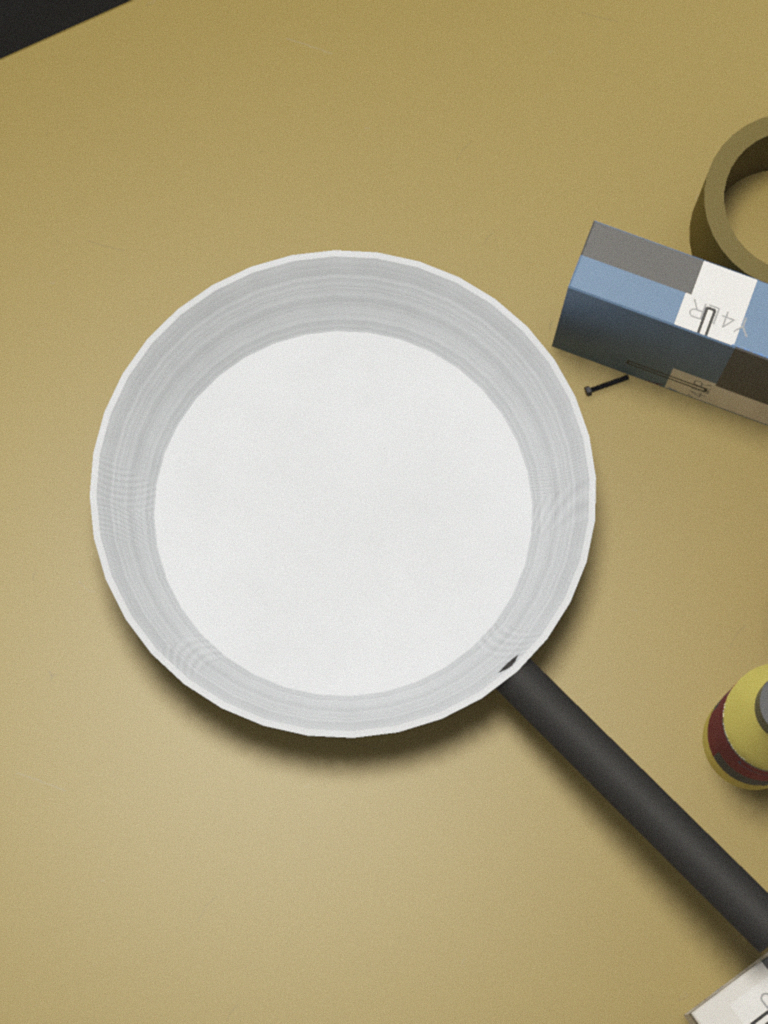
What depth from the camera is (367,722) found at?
1.007 metres

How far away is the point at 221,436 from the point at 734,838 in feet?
1.040

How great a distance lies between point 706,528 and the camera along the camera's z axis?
107.4 cm

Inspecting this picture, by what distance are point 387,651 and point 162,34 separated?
350mm

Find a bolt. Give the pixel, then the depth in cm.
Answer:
(604, 385), 108.9 cm

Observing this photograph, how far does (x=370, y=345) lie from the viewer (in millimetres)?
1091

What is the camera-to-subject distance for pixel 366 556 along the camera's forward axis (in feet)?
3.487

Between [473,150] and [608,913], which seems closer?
[608,913]

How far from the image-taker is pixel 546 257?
3.641 ft

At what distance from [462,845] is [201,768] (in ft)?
0.426

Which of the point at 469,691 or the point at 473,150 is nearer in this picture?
the point at 469,691

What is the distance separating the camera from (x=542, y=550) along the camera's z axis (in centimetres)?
105.3

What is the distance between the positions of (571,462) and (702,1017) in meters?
0.266

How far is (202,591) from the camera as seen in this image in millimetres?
1057

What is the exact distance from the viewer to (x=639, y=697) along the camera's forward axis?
41.38 inches

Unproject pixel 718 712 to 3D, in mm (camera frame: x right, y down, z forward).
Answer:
(155, 93, 1005)

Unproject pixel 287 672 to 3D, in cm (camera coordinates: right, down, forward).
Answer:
(-4.7, 7.7, 104.7)
